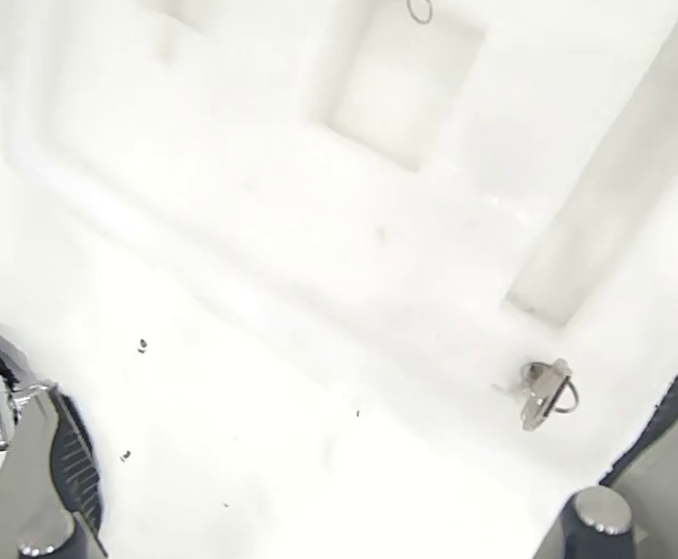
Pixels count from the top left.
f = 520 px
### Quick check: how far is the spot at (152, 424) from the small metal key near (550, 387)? [mm] A rough figure will do. Answer in a sentence.
In the real scene, the spot at (152, 424) and the small metal key near (550, 387) are separated by 235mm, point to point.

### Please give distance of the spot at (41, 45) from the spot at (227, 551). [mm] A rough figure will do. Answer in a sentence.
A straight line from the spot at (41, 45) to the spot at (227, 551) would be 283mm long.

### What's the camera depth reading for the small metal key near (550, 387)? [mm] A rough figure will do. Answer in a sentence.
In camera coordinates, the small metal key near (550, 387) has a depth of 170mm.

### What's the 3D distance the spot at (270, 460) to the spot at (501, 437)? [mm] A rough figure will do. Answer in a sentence.
The distance separating the spot at (270, 460) and the spot at (501, 437) is roughly 126mm.

### the spot at (270, 460) or the spot at (501, 437) nearer to camera
Answer in a sentence.
Weighing the spot at (270, 460) against the spot at (501, 437) for camera distance, the nearer is the spot at (501, 437).

### Could you figure out which of the spot at (371, 261) and the spot at (41, 45) is farther away? Answer in a sentence.
Between the spot at (371, 261) and the spot at (41, 45), the object deeper in the scene is the spot at (41, 45).

